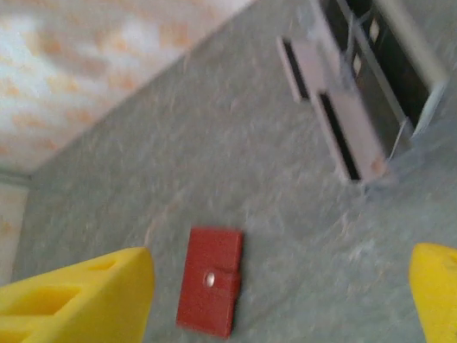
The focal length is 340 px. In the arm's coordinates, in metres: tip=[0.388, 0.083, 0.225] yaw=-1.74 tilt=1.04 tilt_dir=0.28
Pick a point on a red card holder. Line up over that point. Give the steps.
Red card holder: pixel (210, 289)
Where the gripper would land: (449, 278)
Gap right in the image ≈ -0.226 m
Gap up in the image ≈ -0.006 m
Image right, in the arm's axes = (cos(yaw), sin(yaw)) = (cos(-1.74), sin(-1.74)) = (-0.168, -0.986)
Image up, in the arm's axes = (-sin(yaw), cos(yaw)) = (0.986, -0.168)
Move = gap right × image right + gap up × image up = -0.226 × (-0.168, -0.986) + (-0.006) × (0.986, -0.168) = (0.032, 0.224) m
New position = tip + move = (0.388, 0.083) + (0.032, 0.224) = (0.420, 0.307) m
Distance to move = √(0.032² + 0.224²) = 0.226 m
Already lined up (within 0.02 m)? 0.226 ≥ 0.02, so no
